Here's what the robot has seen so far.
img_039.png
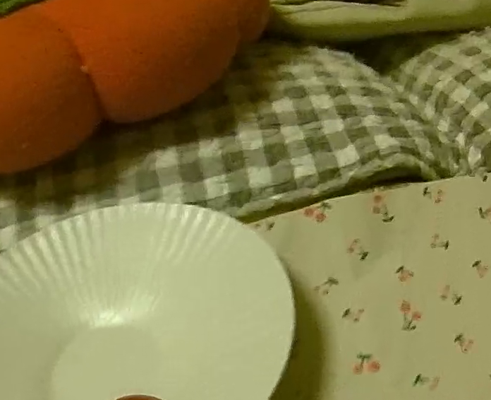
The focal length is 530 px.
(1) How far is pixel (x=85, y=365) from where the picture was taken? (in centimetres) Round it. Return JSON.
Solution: {"answer_cm": 28}
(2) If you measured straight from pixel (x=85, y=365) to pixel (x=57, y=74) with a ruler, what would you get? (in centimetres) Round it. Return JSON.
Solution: {"answer_cm": 19}
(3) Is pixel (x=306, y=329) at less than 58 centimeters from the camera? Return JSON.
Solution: {"answer": true}
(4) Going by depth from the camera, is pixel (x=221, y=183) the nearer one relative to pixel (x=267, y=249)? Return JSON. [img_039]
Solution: {"answer": false}
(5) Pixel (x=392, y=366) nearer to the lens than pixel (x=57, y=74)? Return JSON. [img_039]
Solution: {"answer": true}
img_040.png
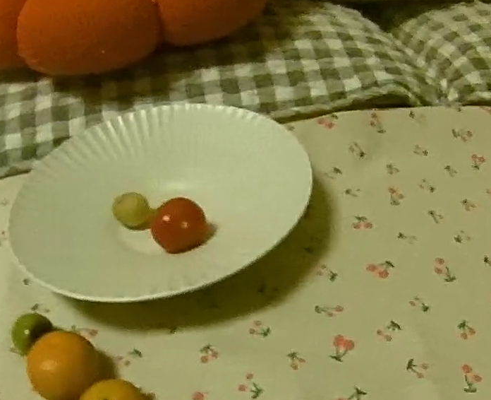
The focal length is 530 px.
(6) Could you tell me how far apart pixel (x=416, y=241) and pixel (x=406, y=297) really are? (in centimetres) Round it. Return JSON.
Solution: {"answer_cm": 5}
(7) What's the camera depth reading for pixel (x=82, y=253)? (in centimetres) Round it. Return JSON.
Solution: {"answer_cm": 34}
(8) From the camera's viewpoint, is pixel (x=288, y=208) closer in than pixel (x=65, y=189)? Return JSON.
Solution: {"answer": true}
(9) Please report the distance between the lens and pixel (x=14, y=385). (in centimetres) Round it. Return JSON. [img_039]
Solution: {"answer_cm": 26}
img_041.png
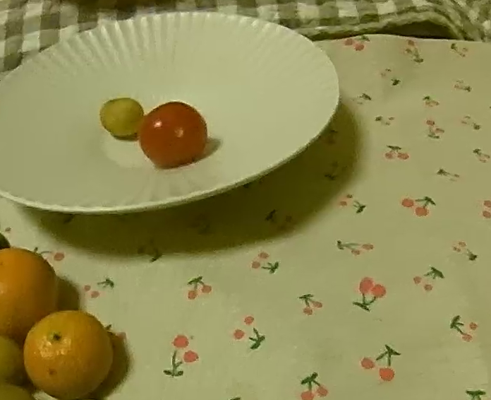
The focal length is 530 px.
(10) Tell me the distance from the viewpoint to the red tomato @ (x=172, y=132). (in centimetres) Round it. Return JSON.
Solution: {"answer_cm": 27}
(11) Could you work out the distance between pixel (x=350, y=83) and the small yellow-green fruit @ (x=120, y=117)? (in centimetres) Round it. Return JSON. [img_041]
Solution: {"answer_cm": 16}
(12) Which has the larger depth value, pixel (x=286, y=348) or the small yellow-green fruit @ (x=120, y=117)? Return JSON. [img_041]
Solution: {"answer": "small yellow-green fruit @ (x=120, y=117)"}
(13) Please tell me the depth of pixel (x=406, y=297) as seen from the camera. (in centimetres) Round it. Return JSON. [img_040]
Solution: {"answer_cm": 31}
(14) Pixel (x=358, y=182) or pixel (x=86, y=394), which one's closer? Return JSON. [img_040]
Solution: {"answer": "pixel (x=86, y=394)"}
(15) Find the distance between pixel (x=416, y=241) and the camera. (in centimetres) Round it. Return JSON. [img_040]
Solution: {"answer_cm": 34}
